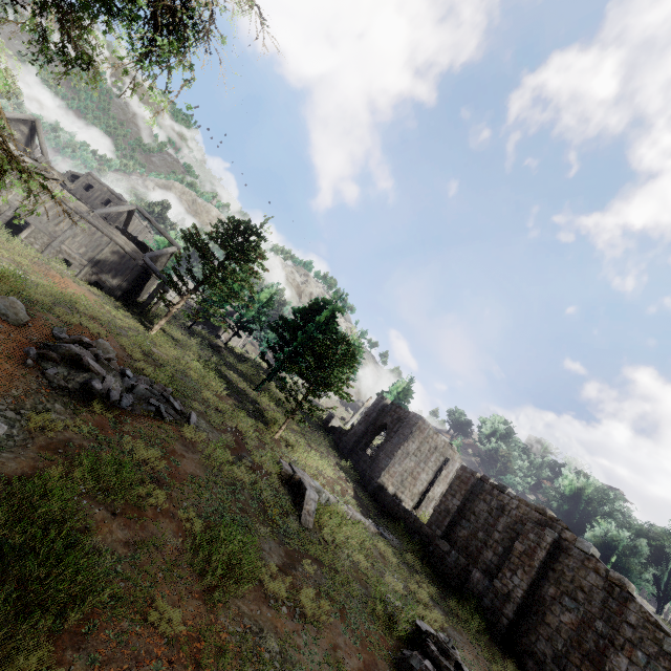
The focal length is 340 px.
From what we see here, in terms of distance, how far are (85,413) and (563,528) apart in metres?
20.0

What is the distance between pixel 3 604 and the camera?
491cm

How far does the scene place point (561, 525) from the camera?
15.7 meters

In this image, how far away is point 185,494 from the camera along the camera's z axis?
972 cm

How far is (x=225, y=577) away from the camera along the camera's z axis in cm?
827

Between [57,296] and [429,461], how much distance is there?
26244 mm

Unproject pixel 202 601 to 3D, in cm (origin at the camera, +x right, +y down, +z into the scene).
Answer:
(-285, 571, 721)

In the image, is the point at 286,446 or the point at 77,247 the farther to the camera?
the point at 77,247

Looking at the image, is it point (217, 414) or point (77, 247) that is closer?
point (217, 414)

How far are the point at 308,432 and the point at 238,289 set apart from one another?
1944cm

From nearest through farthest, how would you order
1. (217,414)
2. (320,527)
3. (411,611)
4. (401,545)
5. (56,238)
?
(411,611) < (320,527) < (217,414) < (401,545) < (56,238)

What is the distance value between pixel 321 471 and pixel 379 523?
4.38 m

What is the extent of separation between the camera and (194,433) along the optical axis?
13.4 metres

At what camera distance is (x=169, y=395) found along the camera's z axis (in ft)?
45.6

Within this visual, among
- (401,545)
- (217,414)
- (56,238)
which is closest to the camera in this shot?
(217,414)

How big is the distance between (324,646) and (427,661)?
3.01m

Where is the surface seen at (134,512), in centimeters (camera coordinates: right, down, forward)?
(-476, 419, 795)

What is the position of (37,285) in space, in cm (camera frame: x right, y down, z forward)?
(-1337, -223, 1504)

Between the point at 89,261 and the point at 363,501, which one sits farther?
the point at 89,261

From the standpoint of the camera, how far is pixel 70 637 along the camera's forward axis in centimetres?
511

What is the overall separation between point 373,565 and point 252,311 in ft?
121

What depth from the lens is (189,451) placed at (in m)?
11.9

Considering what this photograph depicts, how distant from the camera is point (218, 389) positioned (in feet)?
67.1
